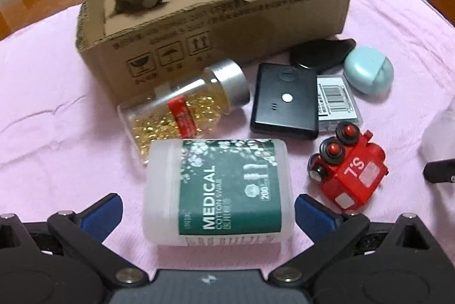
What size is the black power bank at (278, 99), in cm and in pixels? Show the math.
Actual span ≈ 4.8 cm
Endpoints: (254, 96), (317, 104)
Span in pixels = √((317 − 254)² + (104 − 96)²) = 64 px
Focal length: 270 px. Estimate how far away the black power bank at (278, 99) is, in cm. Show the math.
Depth = focal length × actual span / span in pixels = 270 × 4.8 / 64 = 20.2 cm
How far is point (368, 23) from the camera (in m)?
0.268
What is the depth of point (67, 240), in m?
0.072
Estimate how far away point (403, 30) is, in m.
0.256
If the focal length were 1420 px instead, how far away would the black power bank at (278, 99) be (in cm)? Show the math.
Depth = focal length × actual span / span in pixels = 1420 × 4.8 / 64 = 106.5 cm
